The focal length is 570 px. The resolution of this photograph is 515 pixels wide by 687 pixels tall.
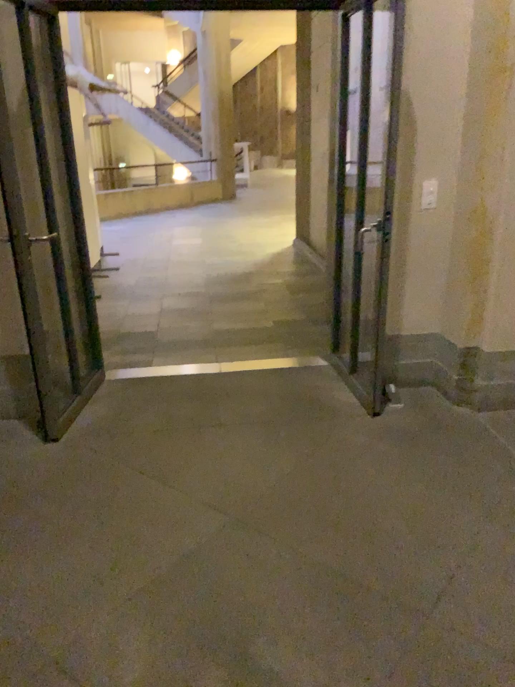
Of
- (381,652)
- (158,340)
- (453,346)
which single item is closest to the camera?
(381,652)

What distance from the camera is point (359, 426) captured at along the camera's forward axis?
9.96ft

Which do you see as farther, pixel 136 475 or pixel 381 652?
pixel 136 475

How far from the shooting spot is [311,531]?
7.37 feet

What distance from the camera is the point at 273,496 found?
2.47 m

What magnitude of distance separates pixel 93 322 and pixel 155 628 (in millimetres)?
3141

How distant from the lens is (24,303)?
2793mm

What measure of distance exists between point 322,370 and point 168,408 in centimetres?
106

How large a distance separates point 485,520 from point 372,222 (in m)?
1.67

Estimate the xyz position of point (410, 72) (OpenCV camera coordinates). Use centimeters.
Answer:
(79, -135, 294)

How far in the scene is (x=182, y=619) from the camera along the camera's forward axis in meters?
1.85

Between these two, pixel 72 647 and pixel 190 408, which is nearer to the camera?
pixel 72 647

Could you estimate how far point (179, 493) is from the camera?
2.51 m

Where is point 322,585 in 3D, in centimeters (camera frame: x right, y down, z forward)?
(23, 86, 198)

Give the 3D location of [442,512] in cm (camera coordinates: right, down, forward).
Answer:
(76, 72, 233)

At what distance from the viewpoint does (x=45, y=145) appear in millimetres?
3008

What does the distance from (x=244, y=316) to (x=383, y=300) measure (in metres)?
1.71

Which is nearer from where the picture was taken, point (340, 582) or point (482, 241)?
point (340, 582)

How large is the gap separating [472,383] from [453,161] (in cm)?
122

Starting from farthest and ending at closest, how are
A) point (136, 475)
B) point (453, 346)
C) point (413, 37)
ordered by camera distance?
point (453, 346) → point (413, 37) → point (136, 475)

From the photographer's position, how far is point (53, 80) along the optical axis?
3195 mm

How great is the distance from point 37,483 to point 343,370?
1.86 metres

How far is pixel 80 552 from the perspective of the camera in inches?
85.0
